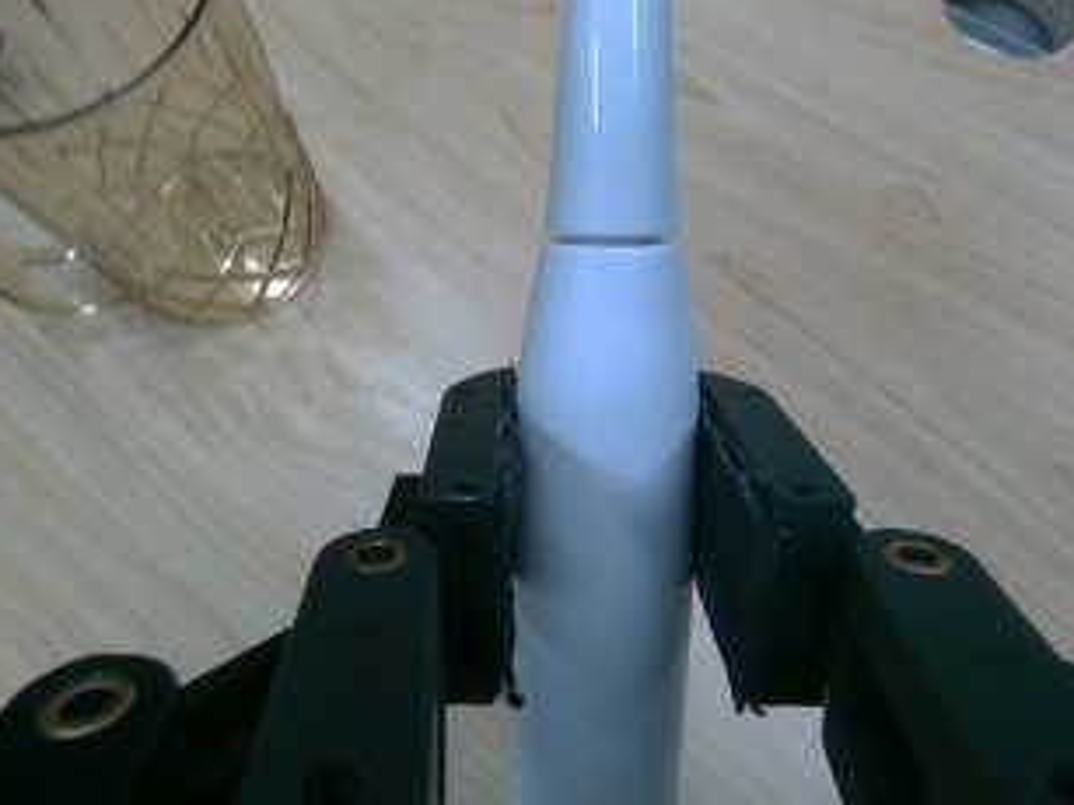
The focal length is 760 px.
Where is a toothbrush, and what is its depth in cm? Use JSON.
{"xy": [610, 376], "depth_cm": 8.6}
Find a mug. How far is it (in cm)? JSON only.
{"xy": [78, 75], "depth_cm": 21.9}
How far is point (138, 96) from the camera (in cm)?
15.4
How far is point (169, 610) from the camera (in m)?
0.21
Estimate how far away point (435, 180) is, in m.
0.26
